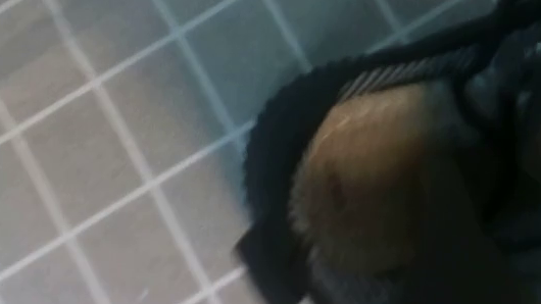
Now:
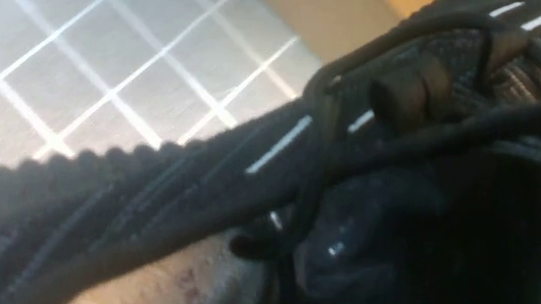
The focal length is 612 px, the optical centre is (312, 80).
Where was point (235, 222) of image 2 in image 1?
on the gripper
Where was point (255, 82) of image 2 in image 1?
out of view
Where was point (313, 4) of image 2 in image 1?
out of view
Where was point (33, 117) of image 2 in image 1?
out of view
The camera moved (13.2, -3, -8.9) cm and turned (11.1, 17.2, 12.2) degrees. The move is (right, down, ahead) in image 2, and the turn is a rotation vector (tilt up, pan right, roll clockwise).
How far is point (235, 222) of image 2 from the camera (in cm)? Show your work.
Match in image 1: it moves with the camera, so can't triangulate
Estimated depth: about 8.9 cm
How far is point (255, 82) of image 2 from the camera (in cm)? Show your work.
Match in image 1: out of view, so can't triangulate
Estimated depth: about 37.7 cm
